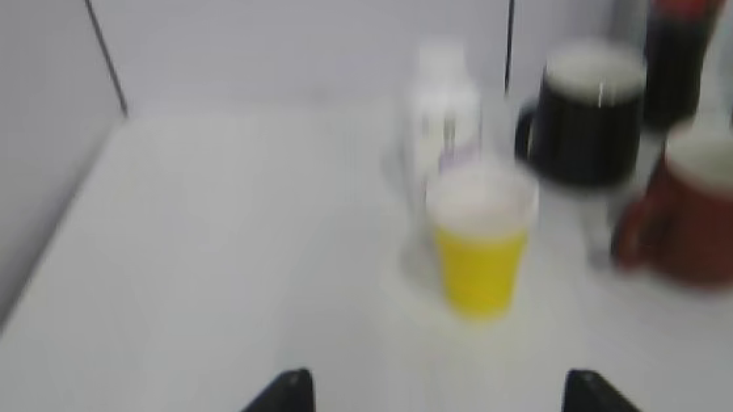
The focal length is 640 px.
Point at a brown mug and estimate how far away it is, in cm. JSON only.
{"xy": [703, 226], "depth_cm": 42.3}
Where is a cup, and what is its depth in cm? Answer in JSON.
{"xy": [578, 137], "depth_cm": 51.4}
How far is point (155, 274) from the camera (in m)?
0.477
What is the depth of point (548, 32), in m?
0.646
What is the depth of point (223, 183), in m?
0.565
